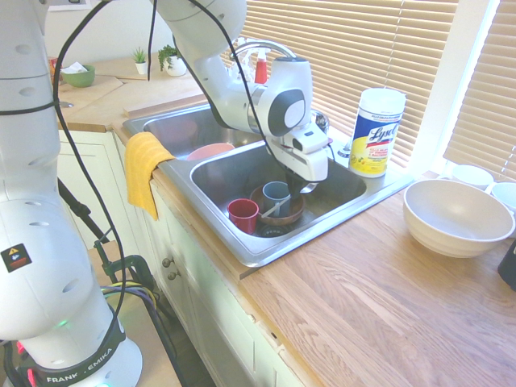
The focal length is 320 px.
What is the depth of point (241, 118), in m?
0.609
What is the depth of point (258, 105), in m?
0.579
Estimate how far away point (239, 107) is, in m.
0.602
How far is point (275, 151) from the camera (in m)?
0.805
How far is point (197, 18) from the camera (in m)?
0.381
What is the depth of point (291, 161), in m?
0.752
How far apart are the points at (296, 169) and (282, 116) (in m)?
0.198
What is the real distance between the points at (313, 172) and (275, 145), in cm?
15.2
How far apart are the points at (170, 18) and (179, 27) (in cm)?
2.1
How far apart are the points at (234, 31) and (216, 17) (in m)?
0.034
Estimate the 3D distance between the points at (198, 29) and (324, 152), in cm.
37.8
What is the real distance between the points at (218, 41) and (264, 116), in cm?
18.2
